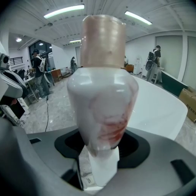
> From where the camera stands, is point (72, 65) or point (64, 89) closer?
point (64, 89)
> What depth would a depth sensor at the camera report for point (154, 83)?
1.97 m
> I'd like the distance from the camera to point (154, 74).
1.92 m
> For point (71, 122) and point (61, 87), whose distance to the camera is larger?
point (61, 87)
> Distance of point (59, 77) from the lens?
3.57 m
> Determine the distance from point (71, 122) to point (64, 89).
1.63 m
